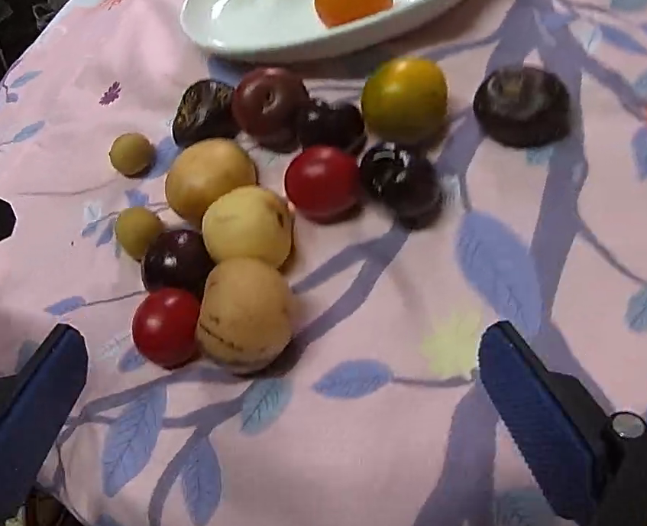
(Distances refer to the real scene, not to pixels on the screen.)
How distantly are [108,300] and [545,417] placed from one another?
0.686ft

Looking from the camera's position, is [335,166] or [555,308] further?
[335,166]

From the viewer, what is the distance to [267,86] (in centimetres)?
21.6

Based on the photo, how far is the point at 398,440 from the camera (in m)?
0.136

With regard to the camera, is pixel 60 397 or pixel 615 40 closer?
pixel 60 397

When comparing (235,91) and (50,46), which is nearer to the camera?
(235,91)

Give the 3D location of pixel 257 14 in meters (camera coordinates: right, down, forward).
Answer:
(-0.049, -0.187, 0.317)

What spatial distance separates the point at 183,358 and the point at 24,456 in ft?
0.342

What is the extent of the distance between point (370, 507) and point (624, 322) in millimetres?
100

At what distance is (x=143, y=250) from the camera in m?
0.220

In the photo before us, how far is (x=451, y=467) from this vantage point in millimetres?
125

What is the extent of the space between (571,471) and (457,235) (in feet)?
0.394

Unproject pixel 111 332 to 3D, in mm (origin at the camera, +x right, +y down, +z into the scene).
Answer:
(-98, 35, 204)

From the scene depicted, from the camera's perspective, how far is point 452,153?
19.9 cm

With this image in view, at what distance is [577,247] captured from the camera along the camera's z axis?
156 mm

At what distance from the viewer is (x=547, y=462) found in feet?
0.256

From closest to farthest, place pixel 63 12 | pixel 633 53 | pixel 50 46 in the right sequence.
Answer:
pixel 633 53 → pixel 50 46 → pixel 63 12

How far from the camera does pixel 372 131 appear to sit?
202mm

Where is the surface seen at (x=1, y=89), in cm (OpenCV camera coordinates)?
(-39.8, -20.2, 45.2)

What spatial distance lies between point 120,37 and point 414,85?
36.3 cm

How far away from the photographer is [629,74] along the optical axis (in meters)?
0.177

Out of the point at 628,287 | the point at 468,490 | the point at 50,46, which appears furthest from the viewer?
the point at 50,46

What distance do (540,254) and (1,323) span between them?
285mm
